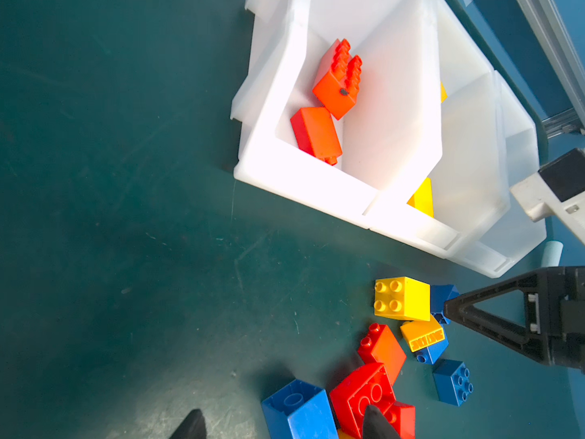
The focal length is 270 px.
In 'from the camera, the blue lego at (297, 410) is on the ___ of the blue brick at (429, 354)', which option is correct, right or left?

left

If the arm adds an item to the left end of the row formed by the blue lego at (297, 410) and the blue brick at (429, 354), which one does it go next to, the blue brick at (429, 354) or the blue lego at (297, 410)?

the blue lego

